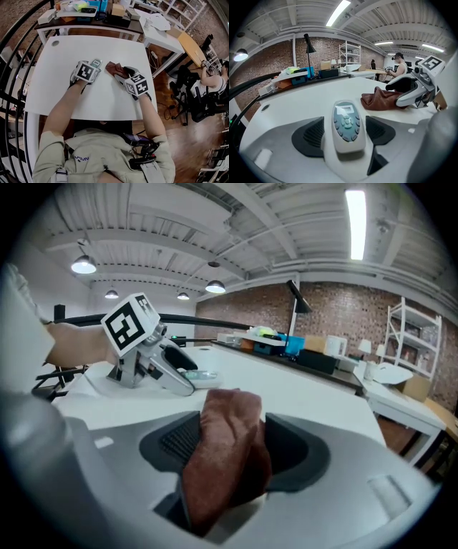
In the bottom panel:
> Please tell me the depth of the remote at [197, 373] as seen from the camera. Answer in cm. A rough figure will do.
21 centimetres
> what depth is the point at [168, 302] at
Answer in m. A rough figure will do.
4.65 metres
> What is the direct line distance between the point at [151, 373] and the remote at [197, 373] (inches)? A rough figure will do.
3 inches
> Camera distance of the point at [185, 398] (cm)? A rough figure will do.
18 centimetres
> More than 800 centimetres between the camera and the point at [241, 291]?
no
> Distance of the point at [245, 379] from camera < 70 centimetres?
yes
